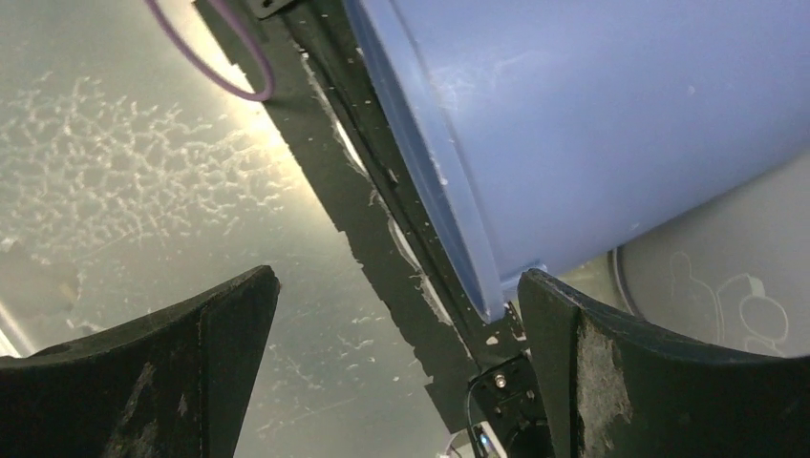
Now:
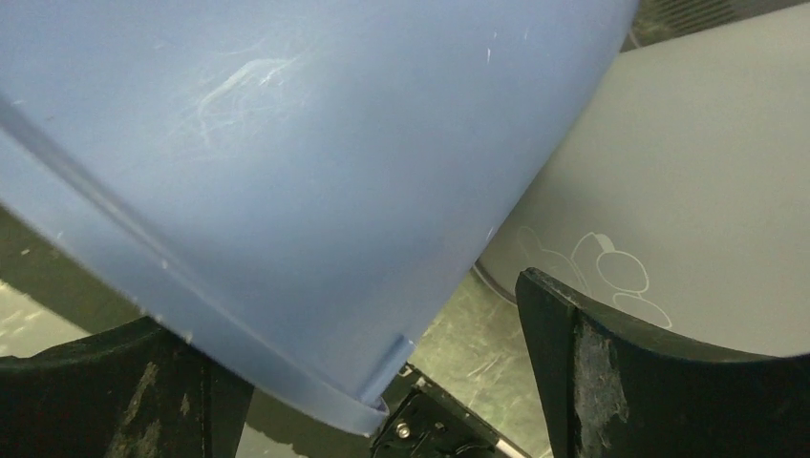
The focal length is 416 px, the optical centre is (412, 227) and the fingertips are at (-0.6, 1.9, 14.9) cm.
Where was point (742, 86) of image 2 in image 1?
out of view
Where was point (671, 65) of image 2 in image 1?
out of view
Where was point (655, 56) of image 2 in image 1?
out of view
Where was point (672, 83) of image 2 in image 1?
out of view
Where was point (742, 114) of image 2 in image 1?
out of view
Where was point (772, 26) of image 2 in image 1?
out of view
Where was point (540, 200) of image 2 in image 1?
[704, 230]
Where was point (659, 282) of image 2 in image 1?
[798, 337]
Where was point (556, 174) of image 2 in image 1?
[732, 209]
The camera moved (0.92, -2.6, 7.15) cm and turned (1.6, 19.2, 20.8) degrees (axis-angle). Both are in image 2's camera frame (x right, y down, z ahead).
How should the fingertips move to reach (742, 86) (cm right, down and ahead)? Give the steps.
Same point in image 1: out of view, so can't triangulate
Depth: about 18.6 cm
Right of the camera: about 15.0 cm
Down from the camera: about -6.4 cm
Offset = (right, down, depth) - fingertips = (15.0, -6.4, 18.6) - (-0.6, 1.9, 14.9) = (15.6, -8.3, 3.7) cm
Between the fingers? no
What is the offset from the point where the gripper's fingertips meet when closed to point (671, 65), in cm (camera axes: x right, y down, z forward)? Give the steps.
Same point in image 1: out of view, so can't triangulate
Depth: about 22.7 cm
Right of the camera: about 14.4 cm
Down from the camera: about -9.0 cm
Offset = (right, down, depth) - fingertips = (14.4, -9.0, 22.7) - (-0.6, 1.9, 14.9) = (15.0, -10.9, 7.8) cm
Between the fingers? no
